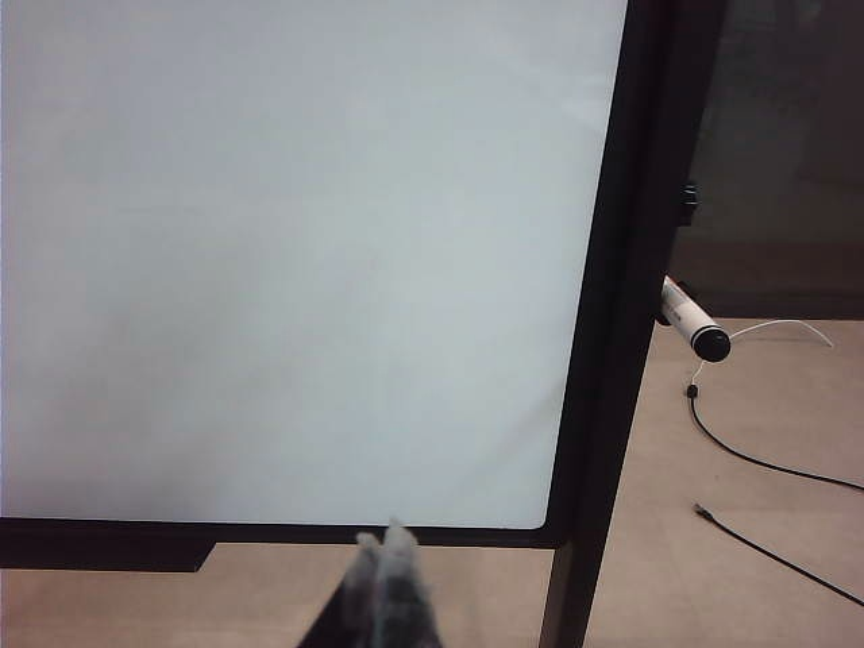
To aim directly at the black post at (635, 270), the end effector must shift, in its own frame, down.
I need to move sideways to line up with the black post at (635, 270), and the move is 9.9 centimetres right.
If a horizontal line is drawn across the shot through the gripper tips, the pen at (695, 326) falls above it.
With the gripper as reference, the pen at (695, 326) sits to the right.
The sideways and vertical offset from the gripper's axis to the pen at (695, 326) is 12.0 centimetres right and 6.4 centimetres down.
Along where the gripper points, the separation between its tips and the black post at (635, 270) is 20.7 centimetres.
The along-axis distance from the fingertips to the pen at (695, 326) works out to 17.5 centimetres.
